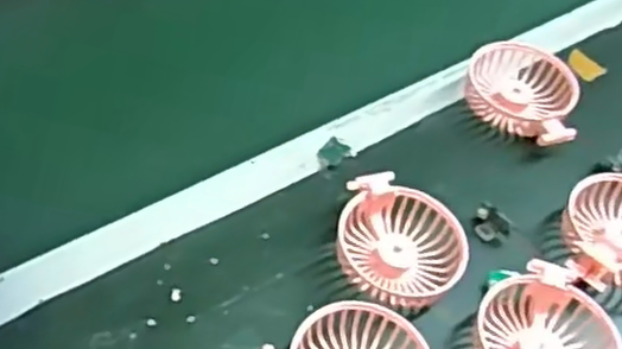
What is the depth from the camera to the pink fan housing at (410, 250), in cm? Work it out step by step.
Opposite edges: (391, 172), (391, 308)
Real size across the view ~ 9.9 cm
Apparent size = 308 - 172 = 136 px
Focal length ~ 770 px
Depth = focal length * real size / apparent size = 770 * 9.9 / 136 = 56.1 cm
